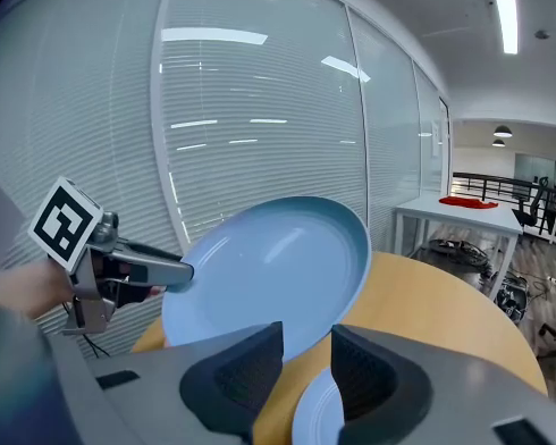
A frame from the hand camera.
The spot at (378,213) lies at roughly 1.194 m from the camera.
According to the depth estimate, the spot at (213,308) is 0.168 m from the camera.
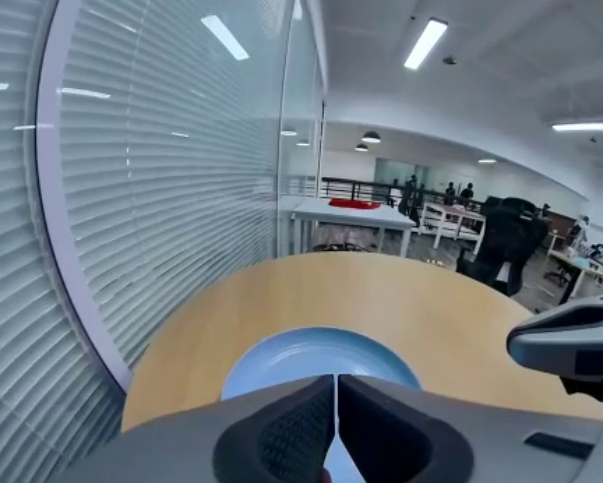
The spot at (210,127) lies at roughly 0.545 m from the camera.
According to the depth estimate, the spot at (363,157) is 5.273 m from the camera.
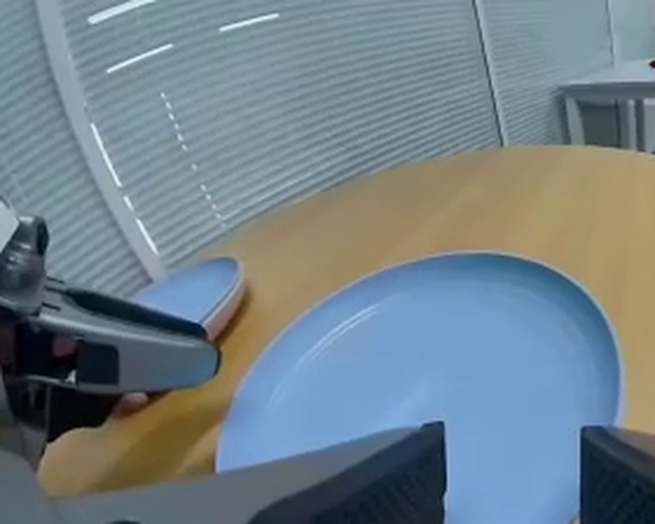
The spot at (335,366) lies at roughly 0.284 m from the camera.
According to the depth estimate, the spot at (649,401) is 0.134 m from the camera.
